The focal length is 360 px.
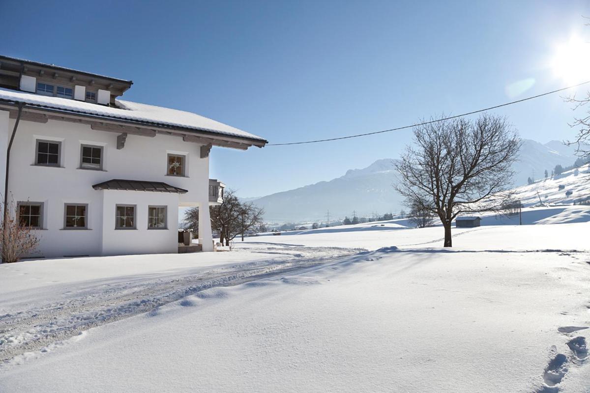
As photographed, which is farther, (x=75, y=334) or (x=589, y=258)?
(x=589, y=258)

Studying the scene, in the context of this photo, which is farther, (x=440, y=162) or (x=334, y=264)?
(x=440, y=162)

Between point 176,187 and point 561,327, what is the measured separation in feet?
52.8

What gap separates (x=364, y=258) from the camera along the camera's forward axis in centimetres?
1048

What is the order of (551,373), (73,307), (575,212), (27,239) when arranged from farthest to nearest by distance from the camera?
(575,212) → (27,239) → (73,307) → (551,373)

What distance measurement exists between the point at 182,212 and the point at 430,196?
33.6 metres

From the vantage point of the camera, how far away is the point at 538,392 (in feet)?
8.82

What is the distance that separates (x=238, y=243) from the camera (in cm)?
3475

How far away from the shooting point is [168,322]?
14.7 feet

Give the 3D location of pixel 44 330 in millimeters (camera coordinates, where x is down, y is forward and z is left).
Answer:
(1723, 4617, 3216)

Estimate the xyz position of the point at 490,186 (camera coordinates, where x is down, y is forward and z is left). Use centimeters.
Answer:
(-58, 2073, -1124)

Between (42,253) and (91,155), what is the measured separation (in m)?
4.39

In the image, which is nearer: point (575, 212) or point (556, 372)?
point (556, 372)

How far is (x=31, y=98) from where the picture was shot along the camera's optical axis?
1333 cm

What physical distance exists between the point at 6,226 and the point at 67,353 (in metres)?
10.9

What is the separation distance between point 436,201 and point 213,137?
13.3 meters

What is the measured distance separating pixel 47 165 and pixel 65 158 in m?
0.66

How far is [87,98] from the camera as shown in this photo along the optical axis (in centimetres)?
1791

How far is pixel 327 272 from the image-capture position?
7.82 m

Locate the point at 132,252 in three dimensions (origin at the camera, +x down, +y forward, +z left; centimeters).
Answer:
(245, 1571, 711)

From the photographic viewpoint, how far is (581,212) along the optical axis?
74.9m

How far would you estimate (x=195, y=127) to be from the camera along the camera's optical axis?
16.6 metres

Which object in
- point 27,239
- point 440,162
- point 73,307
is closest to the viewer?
point 73,307
